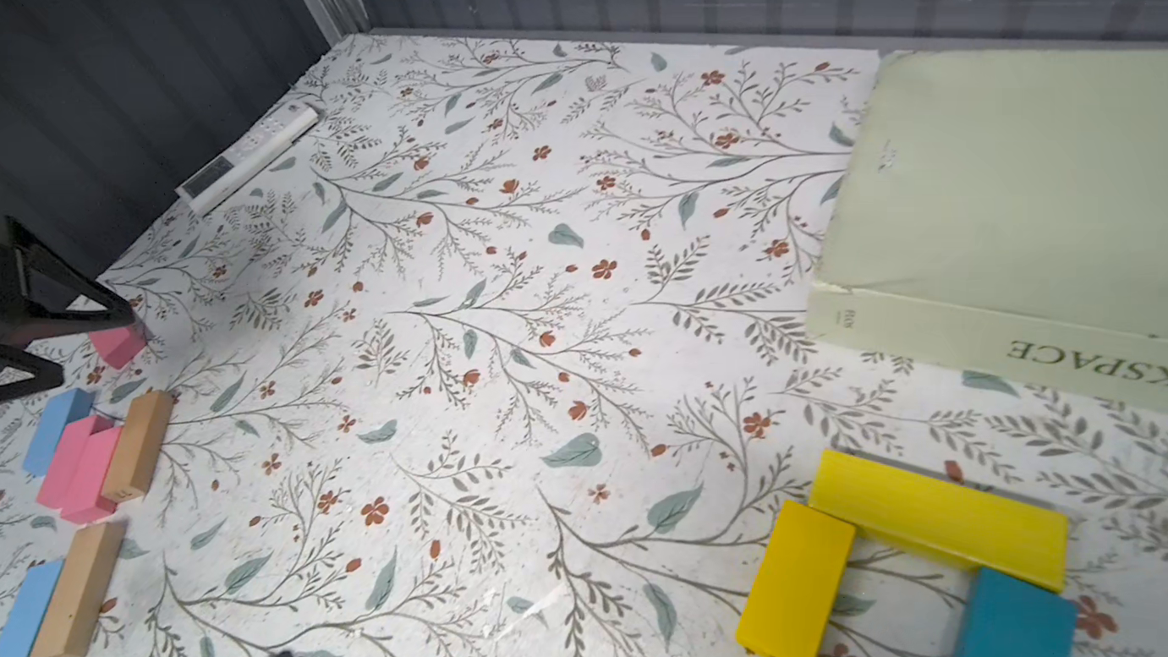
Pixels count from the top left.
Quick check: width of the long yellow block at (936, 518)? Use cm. Somewhere near 3.0 cm.
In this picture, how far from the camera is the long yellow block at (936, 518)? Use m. The camera is 0.234 m from the long yellow block at (936, 518).
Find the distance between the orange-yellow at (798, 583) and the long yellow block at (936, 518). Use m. 0.062 m
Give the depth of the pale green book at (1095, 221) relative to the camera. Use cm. That's 25.3 cm.
